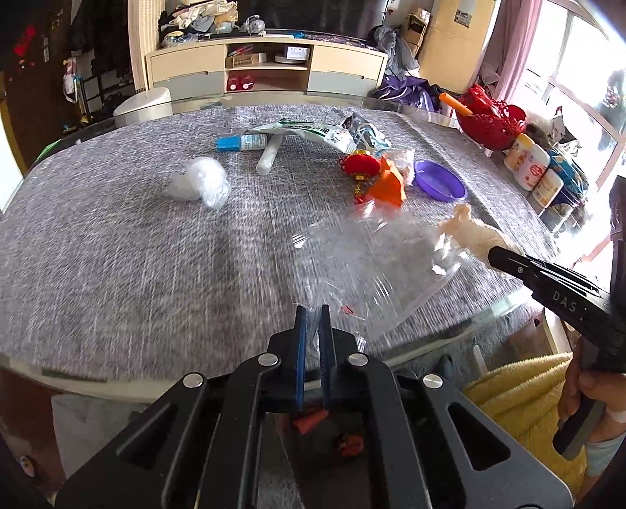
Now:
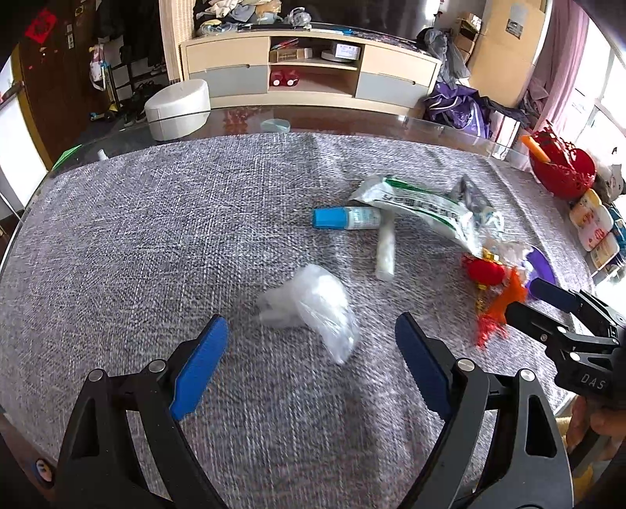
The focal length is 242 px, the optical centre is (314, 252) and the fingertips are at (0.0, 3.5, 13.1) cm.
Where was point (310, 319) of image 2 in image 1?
[195, 184]
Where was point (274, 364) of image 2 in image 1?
[173, 224]
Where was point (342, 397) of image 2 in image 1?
[215, 240]
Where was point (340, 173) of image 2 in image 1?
[249, 125]
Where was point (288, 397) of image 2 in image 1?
[177, 242]
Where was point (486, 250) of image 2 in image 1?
[358, 149]
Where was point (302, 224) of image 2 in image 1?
[212, 152]
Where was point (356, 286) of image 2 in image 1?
[240, 177]
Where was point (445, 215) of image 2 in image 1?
[317, 129]
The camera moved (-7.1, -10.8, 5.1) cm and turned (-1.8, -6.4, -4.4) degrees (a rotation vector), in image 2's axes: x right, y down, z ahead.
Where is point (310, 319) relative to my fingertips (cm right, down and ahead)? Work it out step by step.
In image 1: (195, 184)
Lens distortion: too large to triangulate
Estimated depth ≈ 13.0 cm
Right of the camera = (x - centre x) · depth / focal length = (310 - 314) · 13.0 / 242 = -0.2 cm
Down from the camera = (y - centre y) · depth / focal length = (319 - 252) · 13.0 / 242 = 3.6 cm
From the fingertips = (right, down, depth) - fingertips = (-0.2, 3.6, 13.0) - (0.0, 3.5, 13.1) = (-0.2, 0.1, -0.1) cm
Between the fingers? yes
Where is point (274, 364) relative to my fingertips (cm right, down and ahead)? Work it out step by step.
In image 1: (173, 224)
Lens distortion: too large to triangulate
Estimated depth ≈ 13.7 cm
Right of the camera ≈ -2.4 cm
Down from the camera ≈ 7.0 cm
From the fingertips = (right, down, depth) - fingertips = (-2.4, 7.0, 13.7) - (0.0, 3.5, 13.1) = (-2.4, 3.5, 0.6) cm
Between the fingers? no
